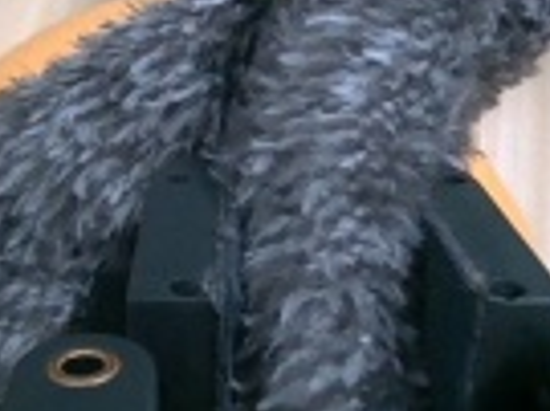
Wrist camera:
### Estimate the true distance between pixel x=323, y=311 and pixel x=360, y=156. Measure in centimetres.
~1.7 cm

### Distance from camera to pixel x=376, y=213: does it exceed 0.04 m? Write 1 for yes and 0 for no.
1

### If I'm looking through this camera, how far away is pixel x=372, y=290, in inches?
Its depth is about 3.4 in.

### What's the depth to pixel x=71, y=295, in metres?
The depth is 0.093 m.

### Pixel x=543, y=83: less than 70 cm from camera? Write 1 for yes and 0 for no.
1

